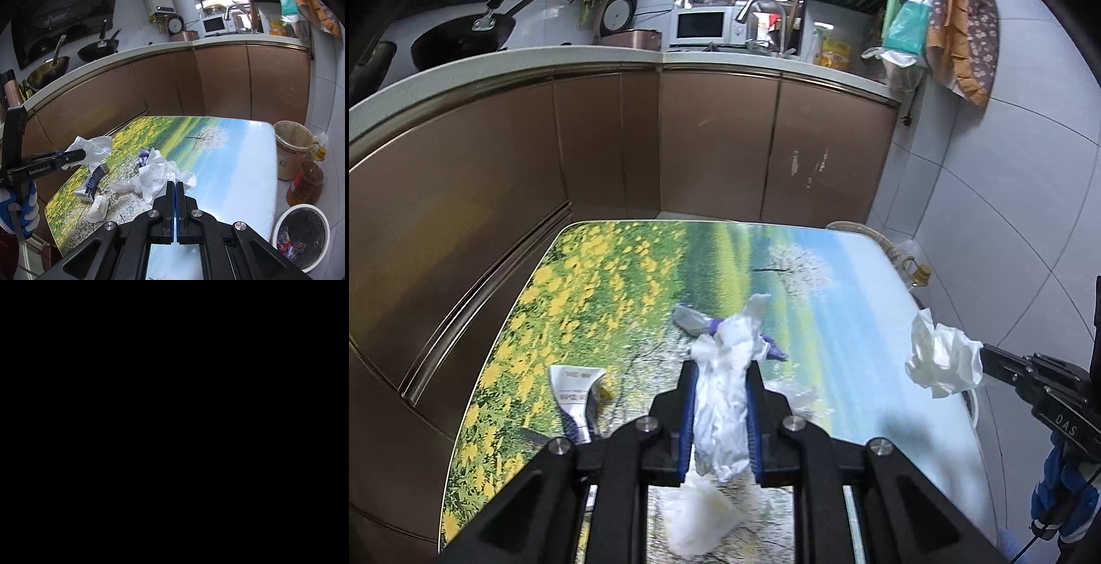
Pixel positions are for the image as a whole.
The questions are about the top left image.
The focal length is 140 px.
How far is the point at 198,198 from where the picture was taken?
0.238 m

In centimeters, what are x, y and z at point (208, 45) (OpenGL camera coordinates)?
(27.5, 74.6, -88.1)

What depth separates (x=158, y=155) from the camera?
0.163m

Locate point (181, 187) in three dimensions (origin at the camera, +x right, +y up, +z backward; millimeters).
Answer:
(7, -38, -109)

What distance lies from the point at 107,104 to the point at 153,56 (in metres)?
0.412

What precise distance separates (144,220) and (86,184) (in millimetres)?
321

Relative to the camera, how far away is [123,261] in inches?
1.52

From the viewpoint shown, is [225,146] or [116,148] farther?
[116,148]

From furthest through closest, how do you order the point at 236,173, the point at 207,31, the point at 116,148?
1. the point at 207,31
2. the point at 116,148
3. the point at 236,173

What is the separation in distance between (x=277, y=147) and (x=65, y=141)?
1053 mm

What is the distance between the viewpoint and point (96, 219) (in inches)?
9.22

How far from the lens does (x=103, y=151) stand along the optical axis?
0.770ft

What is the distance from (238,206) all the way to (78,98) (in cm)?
70.9

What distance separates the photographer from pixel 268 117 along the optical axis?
34.57 inches

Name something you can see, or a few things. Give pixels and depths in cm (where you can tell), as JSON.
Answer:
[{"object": "beige bin", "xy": [292, 140], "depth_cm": 63.7}, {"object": "oil bottle", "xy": [306, 181]}, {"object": "clear bag", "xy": [126, 186]}, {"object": "black liner", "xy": [306, 230]}, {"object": "white paper tissue", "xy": [164, 174], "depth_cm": 14.0}]

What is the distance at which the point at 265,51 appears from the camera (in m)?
0.621

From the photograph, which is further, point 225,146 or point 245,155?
point 225,146

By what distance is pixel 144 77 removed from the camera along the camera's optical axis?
2.503ft
